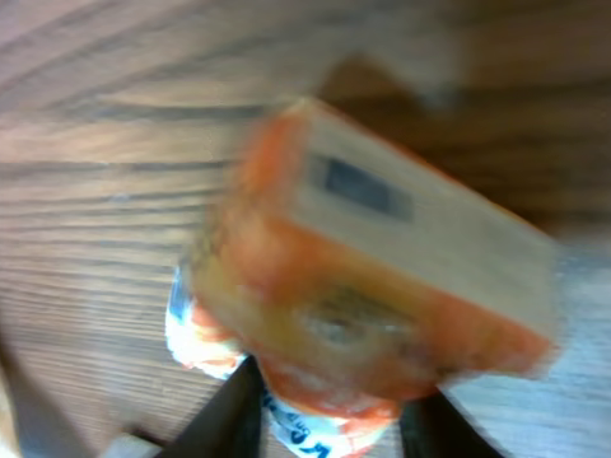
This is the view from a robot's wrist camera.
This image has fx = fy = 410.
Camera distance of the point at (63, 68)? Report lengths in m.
0.093 meters
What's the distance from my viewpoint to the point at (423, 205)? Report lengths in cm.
7.0 centimeters
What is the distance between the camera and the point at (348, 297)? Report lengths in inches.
2.7 inches
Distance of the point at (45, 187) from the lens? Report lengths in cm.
11.6 centimeters
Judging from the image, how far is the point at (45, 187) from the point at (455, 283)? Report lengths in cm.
10.8 centimeters
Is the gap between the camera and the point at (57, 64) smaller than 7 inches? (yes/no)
yes
